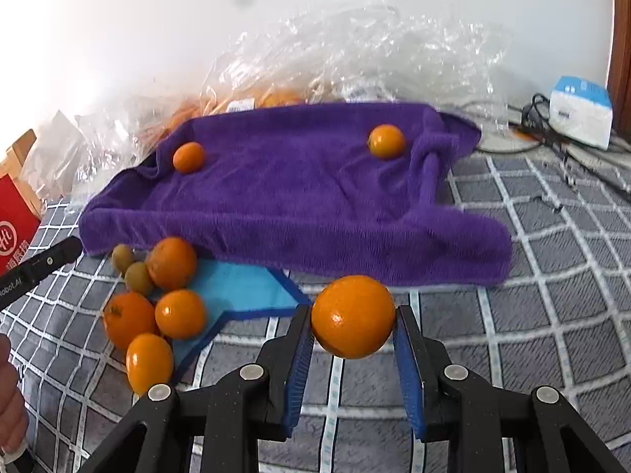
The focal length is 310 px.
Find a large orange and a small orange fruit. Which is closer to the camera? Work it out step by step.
Large orange: at (128, 316), depth ≈ 15.3 cm
Small orange fruit: at (354, 311), depth ≈ 10.1 cm
Depths: 10.1 < 15.3
Closer to the camera: small orange fruit
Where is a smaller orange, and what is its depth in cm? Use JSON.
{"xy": [182, 318], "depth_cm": 16.3}
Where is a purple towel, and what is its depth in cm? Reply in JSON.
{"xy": [290, 187], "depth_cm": 27.1}
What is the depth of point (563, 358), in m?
0.13
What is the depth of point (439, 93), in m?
0.37
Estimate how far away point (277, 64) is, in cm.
40.0
